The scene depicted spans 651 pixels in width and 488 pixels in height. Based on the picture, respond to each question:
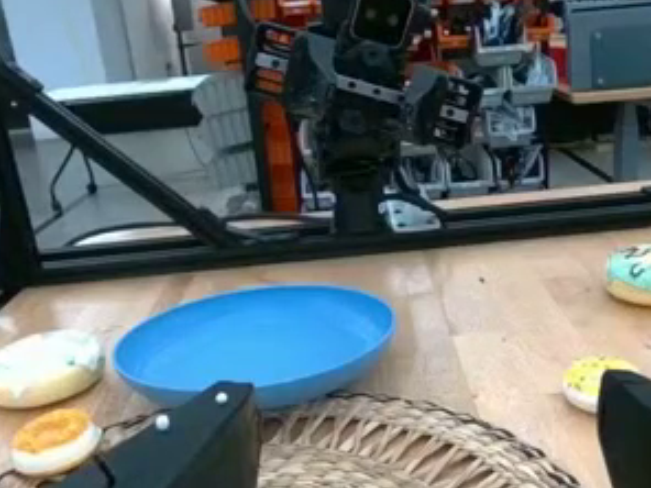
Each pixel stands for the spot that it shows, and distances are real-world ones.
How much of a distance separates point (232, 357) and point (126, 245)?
30.3 cm

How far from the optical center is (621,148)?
8.145 ft

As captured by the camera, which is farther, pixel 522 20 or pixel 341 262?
pixel 522 20

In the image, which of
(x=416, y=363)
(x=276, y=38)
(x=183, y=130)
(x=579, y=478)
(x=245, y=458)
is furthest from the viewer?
(x=183, y=130)

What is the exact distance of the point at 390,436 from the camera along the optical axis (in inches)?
15.85

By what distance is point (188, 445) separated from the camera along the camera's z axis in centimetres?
7.7

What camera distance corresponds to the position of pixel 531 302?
575 mm

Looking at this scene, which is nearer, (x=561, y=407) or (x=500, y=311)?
(x=561, y=407)

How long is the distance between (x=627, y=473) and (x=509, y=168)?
2346mm

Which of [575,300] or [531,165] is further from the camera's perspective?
[531,165]

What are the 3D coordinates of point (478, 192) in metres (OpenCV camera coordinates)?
(0.500, -0.166, 2.306)

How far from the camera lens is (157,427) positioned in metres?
0.083

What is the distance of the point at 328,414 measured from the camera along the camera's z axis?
1.427 ft

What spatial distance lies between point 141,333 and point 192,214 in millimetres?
268

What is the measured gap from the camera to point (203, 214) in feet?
2.519

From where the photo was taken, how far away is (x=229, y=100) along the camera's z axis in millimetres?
2656

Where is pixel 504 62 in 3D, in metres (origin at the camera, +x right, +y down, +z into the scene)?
(0.572, -0.574, 2.259)

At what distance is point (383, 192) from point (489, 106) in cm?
163.4

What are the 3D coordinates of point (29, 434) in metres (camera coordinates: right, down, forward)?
(-0.170, 0.110, 0.414)

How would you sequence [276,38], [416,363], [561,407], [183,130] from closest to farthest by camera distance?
1. [561,407]
2. [416,363]
3. [276,38]
4. [183,130]

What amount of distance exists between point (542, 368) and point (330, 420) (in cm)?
15.0

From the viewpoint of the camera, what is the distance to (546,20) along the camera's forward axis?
2346 mm

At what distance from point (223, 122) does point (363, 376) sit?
228.3 cm
